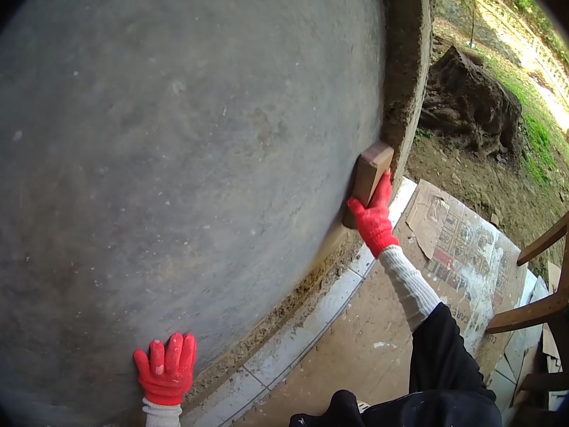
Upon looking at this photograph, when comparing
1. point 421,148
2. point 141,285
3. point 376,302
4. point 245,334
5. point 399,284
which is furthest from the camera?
point 421,148

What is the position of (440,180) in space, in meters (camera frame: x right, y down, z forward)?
(0.642, -0.138, 0.723)

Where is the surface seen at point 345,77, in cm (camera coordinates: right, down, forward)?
(7.3, -16.1, 21.5)

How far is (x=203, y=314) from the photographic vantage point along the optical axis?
0.261 meters

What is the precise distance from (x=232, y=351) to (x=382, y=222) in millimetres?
448

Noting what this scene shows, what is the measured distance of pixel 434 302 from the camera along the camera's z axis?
0.908 feet

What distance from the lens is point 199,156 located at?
0.146 meters

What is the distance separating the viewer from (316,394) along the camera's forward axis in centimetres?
40.5

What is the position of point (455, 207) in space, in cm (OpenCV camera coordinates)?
(58.7, -2.7, 58.0)

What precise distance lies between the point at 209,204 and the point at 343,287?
0.482m

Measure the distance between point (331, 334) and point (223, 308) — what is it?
326 mm

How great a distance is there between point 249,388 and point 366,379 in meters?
0.306

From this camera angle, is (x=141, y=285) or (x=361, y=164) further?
(x=361, y=164)

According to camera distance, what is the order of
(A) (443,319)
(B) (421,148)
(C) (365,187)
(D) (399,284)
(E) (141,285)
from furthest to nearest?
(B) (421,148), (C) (365,187), (D) (399,284), (A) (443,319), (E) (141,285)

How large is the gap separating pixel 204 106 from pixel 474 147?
121.6 centimetres

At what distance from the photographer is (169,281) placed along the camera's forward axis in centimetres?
18.5

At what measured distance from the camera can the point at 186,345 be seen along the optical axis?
235 millimetres

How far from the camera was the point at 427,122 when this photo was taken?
818mm

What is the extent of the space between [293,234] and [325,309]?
311 millimetres

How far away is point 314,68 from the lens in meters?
0.174

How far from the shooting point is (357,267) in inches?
22.50

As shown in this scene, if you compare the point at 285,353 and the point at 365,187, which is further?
the point at 285,353

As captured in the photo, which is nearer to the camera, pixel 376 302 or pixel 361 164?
pixel 361 164
